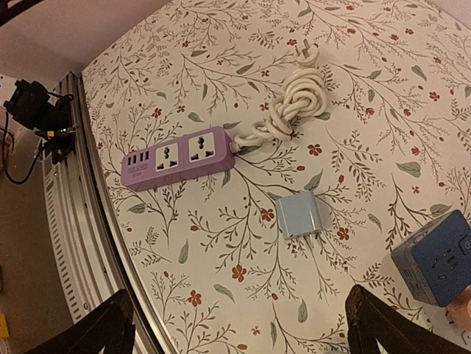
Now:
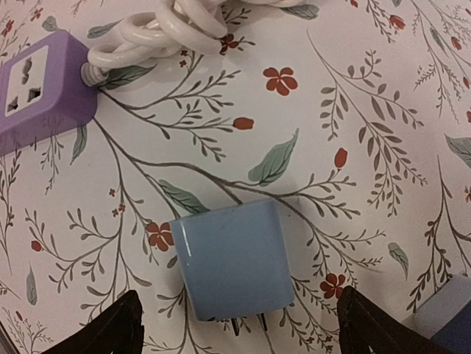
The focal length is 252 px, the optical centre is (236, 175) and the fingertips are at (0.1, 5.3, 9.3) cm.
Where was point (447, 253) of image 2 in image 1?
[405, 220]
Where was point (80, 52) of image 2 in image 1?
[227, 137]
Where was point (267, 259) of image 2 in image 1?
[311, 210]
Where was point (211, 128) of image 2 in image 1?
[288, 170]
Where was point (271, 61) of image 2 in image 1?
[310, 141]
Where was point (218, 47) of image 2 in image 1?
[289, 138]
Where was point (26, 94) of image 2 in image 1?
[203, 153]
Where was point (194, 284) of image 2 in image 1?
[284, 221]
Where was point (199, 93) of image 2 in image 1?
[282, 157]
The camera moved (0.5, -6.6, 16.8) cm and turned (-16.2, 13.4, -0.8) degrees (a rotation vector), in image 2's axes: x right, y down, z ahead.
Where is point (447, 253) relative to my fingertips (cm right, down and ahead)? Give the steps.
Match in image 1: (405, 220)
Lens distortion: too large to triangulate
Depth by eye ≈ 10.4 cm
Right of the camera ≈ 12.1 cm
Down from the camera ≈ 4.4 cm
Offset = (right, down, depth) − fingertips = (12.1, 4.4, 10.4) − (0.1, 5.3, 9.3) = (12.0, -0.9, 1.1) cm
Is that point where the fingertips would close? no
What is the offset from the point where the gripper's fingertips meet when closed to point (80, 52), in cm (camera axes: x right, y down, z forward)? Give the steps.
Match in image 1: (227, 137)
Lens distortion: too large to triangulate
Depth by eye ≈ 10.6 cm
Right of the camera ≈ -8.4 cm
Down from the camera ≈ -6.6 cm
Offset = (right, down, depth) − fingertips = (-8.4, -6.6, 10.6) − (0.1, 5.3, 9.3) = (-8.5, -11.9, 1.3) cm
Is that point where the fingertips would close? no
